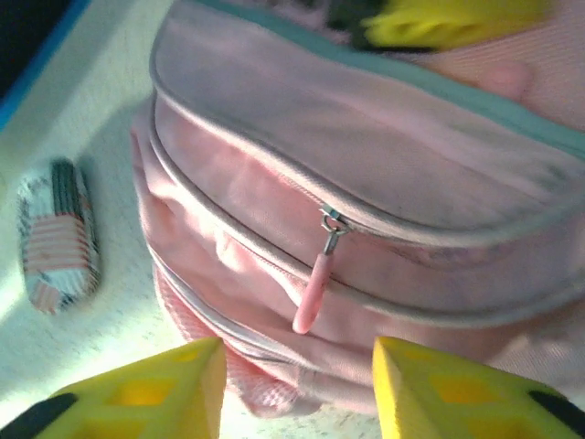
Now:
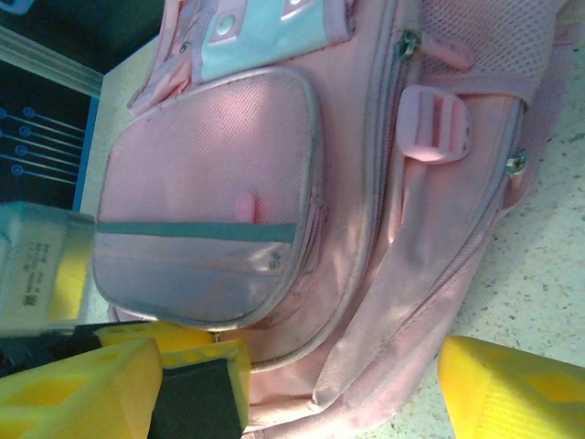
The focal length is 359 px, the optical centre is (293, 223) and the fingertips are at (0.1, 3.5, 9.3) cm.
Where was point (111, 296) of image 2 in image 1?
[170, 90]
